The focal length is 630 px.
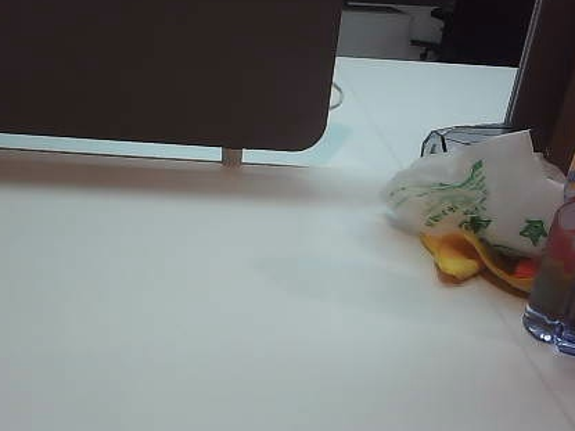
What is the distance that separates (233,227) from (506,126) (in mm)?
341

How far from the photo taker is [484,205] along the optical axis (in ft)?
1.71

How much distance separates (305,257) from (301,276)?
34mm

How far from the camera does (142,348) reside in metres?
0.39

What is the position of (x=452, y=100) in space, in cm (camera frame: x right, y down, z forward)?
(28.3, -19.7, 112.7)

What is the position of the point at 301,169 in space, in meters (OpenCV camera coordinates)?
(0.016, -0.052, 0.730)

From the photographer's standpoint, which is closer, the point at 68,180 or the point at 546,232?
the point at 546,232

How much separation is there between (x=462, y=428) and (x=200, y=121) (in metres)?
0.45

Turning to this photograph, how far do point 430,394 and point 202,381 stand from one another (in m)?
0.14

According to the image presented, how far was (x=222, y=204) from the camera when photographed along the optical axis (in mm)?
618

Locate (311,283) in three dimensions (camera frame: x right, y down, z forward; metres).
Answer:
(0.018, 0.053, 0.489)

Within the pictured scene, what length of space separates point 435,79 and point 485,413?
3.312 ft

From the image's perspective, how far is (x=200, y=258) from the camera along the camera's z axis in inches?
20.08

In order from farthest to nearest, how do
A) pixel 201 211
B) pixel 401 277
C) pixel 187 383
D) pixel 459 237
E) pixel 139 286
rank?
1. pixel 201 211
2. pixel 459 237
3. pixel 401 277
4. pixel 139 286
5. pixel 187 383

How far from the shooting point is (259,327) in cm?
42.7

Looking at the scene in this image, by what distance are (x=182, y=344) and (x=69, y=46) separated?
1.289 feet

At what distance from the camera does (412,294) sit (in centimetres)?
48.9

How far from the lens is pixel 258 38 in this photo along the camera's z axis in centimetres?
65.4

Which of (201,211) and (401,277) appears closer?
(401,277)

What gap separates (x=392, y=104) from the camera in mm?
1067

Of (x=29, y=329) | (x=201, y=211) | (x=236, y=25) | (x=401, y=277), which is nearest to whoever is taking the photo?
(x=29, y=329)

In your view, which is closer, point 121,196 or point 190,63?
point 121,196

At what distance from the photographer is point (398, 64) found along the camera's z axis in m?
1.41
